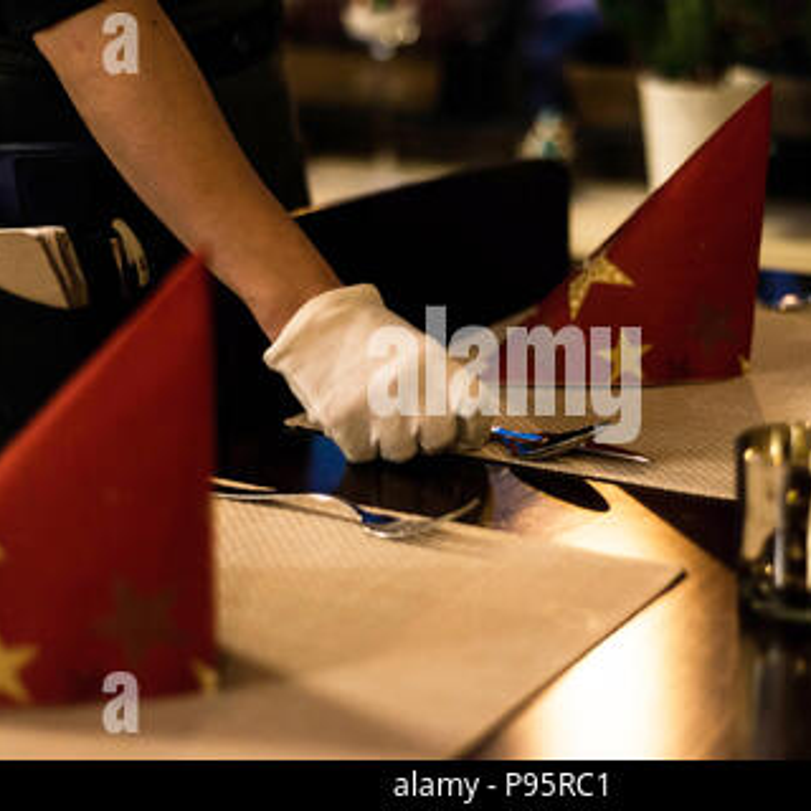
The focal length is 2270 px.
range to the white flower pot near x=685, y=115 (meters): 2.1
range the beige placemat near x=764, y=396 to the fork near x=361, y=513 (meters): 0.3
real distance the white glove near x=363, y=373 to the white flower pot near x=685, y=115 (meters): 0.9
the fork near x=361, y=513 camera range (meters): 1.2
point-to-point distance the red folded napkin near x=675, y=269–the spot at x=779, y=315 (meters): 0.2
measured distance the spot at x=11, y=391 to the spot at x=427, y=429 (meters): 0.3
camera range to the red folded napkin near x=675, y=269 (meters): 1.4
